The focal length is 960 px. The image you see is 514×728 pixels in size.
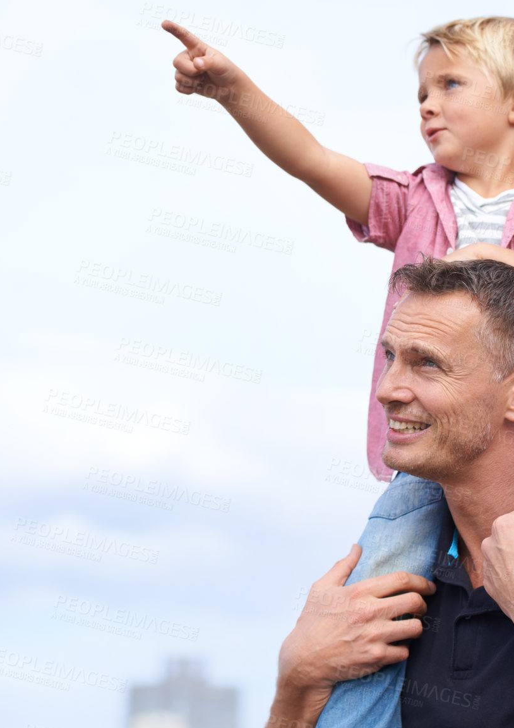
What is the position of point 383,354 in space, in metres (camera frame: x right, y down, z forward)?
(0.38, -0.03, 2.83)

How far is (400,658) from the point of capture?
7.47ft

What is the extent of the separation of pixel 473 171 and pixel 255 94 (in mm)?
710

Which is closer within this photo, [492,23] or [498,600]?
[498,600]

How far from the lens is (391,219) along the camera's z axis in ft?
9.69

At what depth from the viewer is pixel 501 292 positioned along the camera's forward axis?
239 centimetres

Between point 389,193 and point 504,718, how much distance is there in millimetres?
1568

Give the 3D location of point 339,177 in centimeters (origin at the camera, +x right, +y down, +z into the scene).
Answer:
(25, -55, 287)

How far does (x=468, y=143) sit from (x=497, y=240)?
32 centimetres

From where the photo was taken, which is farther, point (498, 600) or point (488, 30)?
point (488, 30)

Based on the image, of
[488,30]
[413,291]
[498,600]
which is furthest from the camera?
[488,30]

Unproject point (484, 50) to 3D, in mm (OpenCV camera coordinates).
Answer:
(674, -927, 2845)

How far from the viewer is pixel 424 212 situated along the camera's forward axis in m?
2.87

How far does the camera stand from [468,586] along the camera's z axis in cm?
233

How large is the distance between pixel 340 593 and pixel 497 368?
70cm

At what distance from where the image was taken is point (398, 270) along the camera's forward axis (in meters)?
2.64

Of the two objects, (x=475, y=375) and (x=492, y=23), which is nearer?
(x=475, y=375)

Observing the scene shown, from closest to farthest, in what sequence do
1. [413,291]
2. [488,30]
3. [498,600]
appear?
[498,600] → [413,291] → [488,30]

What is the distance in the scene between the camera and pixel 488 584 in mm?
2127

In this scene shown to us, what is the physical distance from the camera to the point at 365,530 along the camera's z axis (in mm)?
2573

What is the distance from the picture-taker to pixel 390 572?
242 centimetres

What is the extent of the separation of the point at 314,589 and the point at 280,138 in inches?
49.8

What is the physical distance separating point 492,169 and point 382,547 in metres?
1.19
